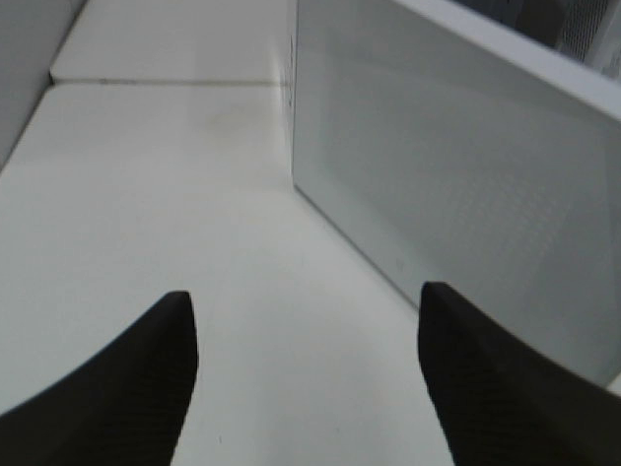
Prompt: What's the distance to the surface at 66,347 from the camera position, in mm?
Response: 399

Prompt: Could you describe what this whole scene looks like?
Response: The view is mostly a plain, pale surface with a pale wall behind it and a large, smooth grey panel with a white edge on the right. Two dark gripper fingers reach in from the bottom corners. The picture is a little blurry, and there are no small loose items in sight.

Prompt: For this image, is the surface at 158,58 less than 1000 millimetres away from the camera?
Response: Yes.

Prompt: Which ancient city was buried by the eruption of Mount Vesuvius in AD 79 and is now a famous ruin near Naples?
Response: Pompeii

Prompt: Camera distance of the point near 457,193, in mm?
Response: 329

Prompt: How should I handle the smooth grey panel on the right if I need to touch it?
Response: Touch it gently and avoid pressing hard or scraping it, so that its smooth face isn't scratched.

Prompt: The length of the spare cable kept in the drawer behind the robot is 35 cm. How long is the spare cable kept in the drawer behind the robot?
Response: The spare cable is 35 cm long.

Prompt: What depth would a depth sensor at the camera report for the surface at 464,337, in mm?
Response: 94

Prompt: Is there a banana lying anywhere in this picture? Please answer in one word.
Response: No

